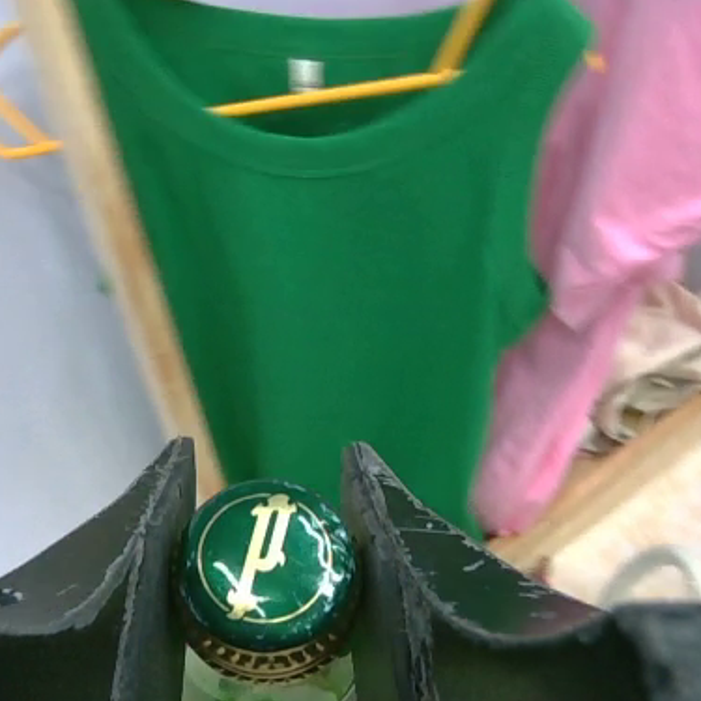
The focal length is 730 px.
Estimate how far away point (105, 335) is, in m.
0.588
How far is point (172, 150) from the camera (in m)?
0.424
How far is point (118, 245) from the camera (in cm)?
40.7
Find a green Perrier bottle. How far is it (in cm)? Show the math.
Location: (268, 565)
Opposite edges: (189, 648), (344, 646)
Apparent size = sqrt((344 - 189)^2 + (648 - 646)^2) = 155 px
True size: about 2.3 cm
Depth = focal length * true size / apparent size = 730 * 2.3 / 155 = 10.8 cm
